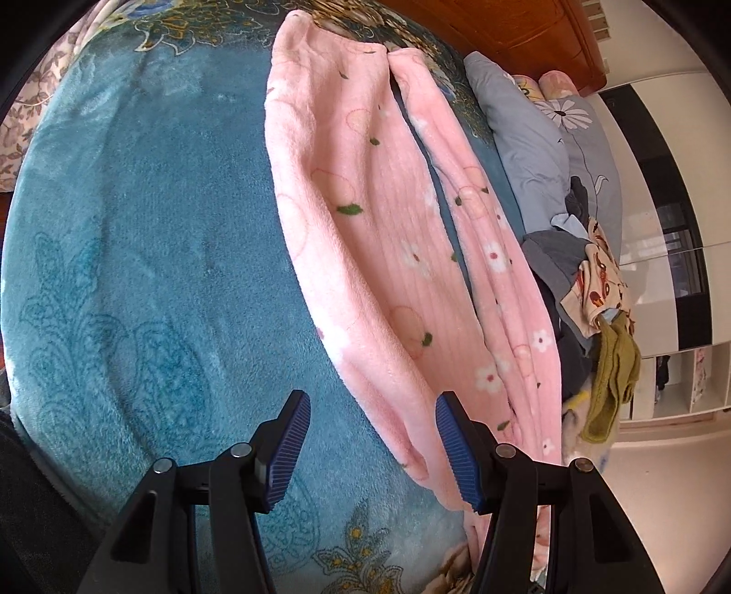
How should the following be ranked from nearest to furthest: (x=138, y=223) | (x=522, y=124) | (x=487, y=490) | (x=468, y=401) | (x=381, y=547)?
(x=487, y=490)
(x=138, y=223)
(x=381, y=547)
(x=468, y=401)
(x=522, y=124)

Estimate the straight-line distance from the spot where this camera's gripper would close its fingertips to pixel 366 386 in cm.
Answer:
4.0

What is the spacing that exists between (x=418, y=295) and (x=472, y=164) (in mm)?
211

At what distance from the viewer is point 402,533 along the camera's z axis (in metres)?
0.19

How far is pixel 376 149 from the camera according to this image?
0.775ft

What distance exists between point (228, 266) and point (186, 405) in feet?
0.28

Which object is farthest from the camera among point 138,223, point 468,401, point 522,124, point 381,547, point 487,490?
point 522,124

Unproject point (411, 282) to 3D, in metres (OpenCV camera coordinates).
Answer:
(0.034, -0.033, 0.227)

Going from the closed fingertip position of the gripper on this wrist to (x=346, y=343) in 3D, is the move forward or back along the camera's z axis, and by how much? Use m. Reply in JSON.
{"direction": "forward", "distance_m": 0.032}

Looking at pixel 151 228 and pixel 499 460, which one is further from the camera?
pixel 151 228

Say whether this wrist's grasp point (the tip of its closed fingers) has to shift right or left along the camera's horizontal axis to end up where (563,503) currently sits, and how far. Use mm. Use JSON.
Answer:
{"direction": "right", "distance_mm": 56}

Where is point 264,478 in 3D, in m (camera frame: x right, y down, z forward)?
(-0.029, 0.043, 0.065)

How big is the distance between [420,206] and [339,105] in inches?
5.19

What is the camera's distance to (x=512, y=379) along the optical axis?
295 millimetres

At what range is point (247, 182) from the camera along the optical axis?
16.3 cm

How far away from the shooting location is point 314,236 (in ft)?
0.52

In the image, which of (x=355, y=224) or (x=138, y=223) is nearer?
(x=138, y=223)

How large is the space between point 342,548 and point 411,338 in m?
0.17

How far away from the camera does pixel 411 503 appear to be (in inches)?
8.09

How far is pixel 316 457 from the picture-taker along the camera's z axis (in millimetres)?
166

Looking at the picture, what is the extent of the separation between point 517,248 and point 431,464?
0.31 meters

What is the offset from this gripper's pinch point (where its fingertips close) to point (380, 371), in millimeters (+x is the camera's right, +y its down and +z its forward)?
(7, -6, 35)

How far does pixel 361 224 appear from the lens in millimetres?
201

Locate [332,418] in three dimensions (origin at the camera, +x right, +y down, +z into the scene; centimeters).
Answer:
(-2.4, 6.3, 17.7)

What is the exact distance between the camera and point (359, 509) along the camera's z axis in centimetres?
17.4

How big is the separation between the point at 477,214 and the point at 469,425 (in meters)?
0.28
